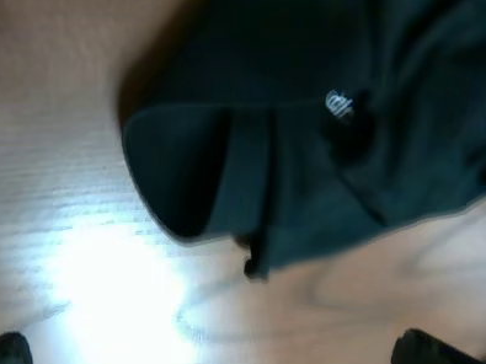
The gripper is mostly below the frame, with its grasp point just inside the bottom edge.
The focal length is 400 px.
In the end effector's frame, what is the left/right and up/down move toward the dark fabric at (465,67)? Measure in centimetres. It's 16 cm right and 4 cm up.
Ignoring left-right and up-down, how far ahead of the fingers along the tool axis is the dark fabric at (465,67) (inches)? 8 in ahead.
